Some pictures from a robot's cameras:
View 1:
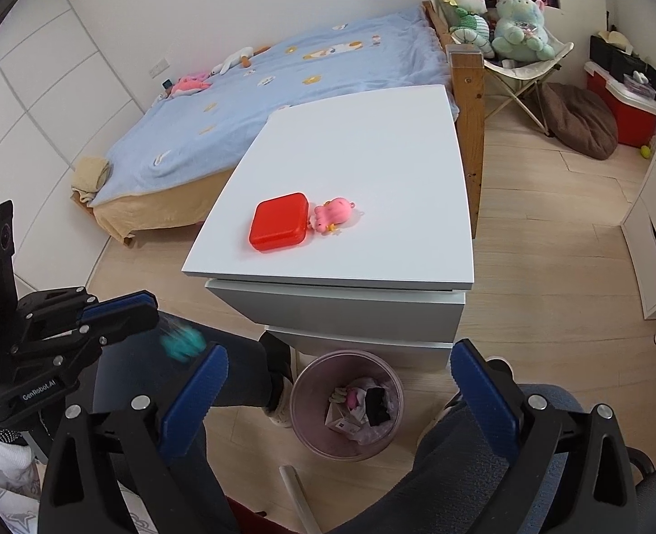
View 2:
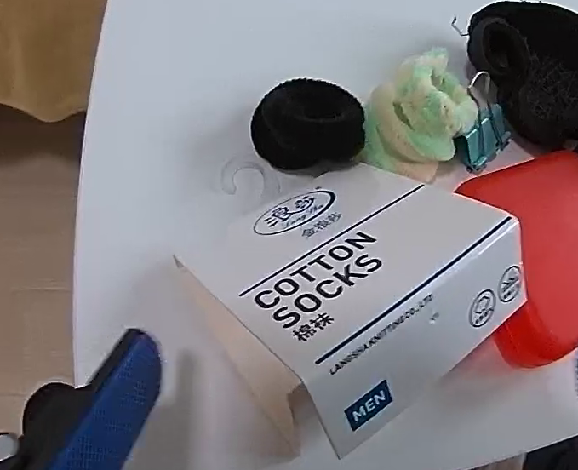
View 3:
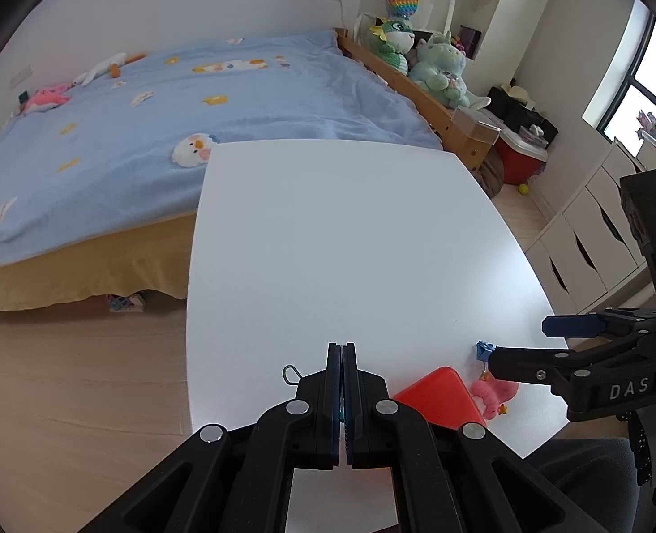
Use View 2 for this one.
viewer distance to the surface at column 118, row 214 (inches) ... 6.1
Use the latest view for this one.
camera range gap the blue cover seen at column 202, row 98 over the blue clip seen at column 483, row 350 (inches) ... 14.8
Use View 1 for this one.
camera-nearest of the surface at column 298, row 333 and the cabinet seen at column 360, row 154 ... cabinet seen at column 360, row 154
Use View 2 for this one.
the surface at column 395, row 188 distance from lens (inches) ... 5.6
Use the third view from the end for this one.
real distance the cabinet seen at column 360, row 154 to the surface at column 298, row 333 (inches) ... 12.4
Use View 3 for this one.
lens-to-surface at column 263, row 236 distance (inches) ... 8.8
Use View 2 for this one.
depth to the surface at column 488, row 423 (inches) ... 5.6
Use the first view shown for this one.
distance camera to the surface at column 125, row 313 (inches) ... 5.2
